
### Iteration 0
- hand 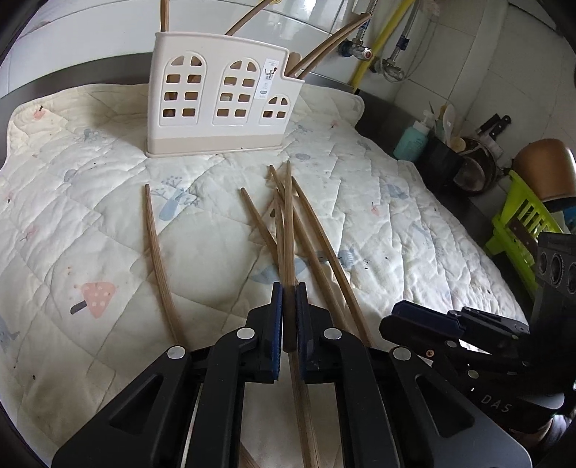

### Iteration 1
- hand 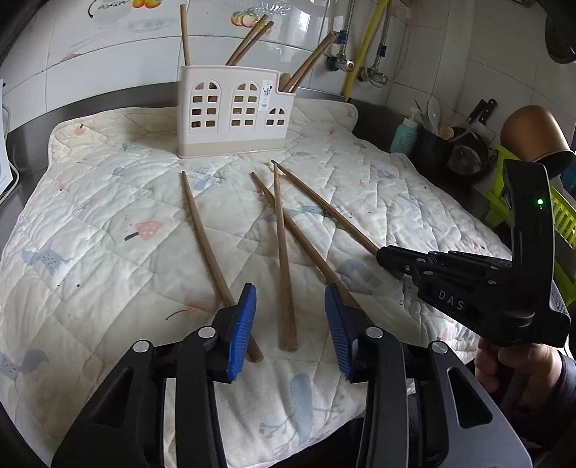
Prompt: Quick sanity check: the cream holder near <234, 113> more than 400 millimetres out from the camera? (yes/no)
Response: no

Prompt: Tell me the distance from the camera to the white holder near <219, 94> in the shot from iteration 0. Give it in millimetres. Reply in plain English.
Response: Measured from the camera, the white holder near <219, 94> in the shot from iteration 0 is 200 millimetres away.

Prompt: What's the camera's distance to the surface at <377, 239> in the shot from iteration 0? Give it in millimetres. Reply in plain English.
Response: The estimated depth of the surface at <377, 239> in the shot from iteration 0 from the camera is 225 millimetres.

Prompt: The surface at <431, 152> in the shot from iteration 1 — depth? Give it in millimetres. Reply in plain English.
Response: The depth of the surface at <431, 152> in the shot from iteration 1 is 484 millimetres.

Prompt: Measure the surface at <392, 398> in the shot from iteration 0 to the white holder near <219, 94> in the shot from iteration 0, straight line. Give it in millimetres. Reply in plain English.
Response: distance from the surface at <392, 398> in the shot from iteration 0 to the white holder near <219, 94> in the shot from iteration 0 is roughly 273 millimetres

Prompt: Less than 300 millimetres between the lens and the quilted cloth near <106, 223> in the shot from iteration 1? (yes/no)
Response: yes

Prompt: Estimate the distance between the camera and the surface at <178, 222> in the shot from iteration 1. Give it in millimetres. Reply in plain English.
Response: In camera coordinates, the surface at <178, 222> in the shot from iteration 1 has a depth of 192 millimetres.

